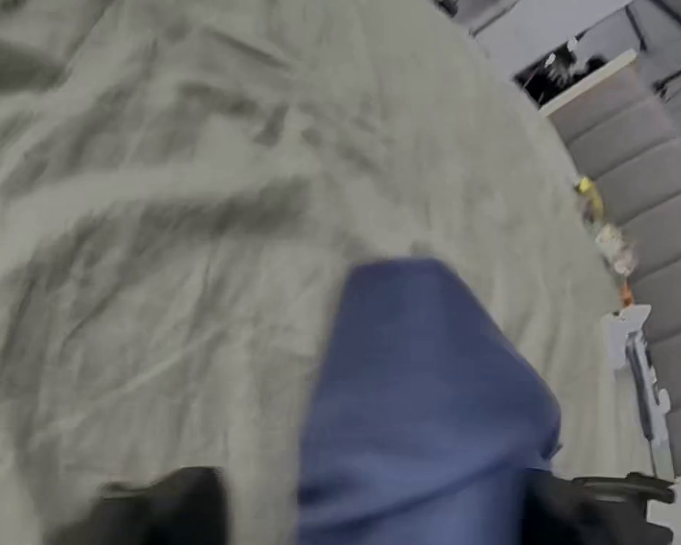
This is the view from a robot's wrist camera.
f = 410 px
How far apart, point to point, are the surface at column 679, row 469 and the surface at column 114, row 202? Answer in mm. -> 1058 millimetres
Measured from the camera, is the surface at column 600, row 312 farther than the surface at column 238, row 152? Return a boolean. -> True
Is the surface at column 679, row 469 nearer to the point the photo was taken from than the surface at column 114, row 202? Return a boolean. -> False
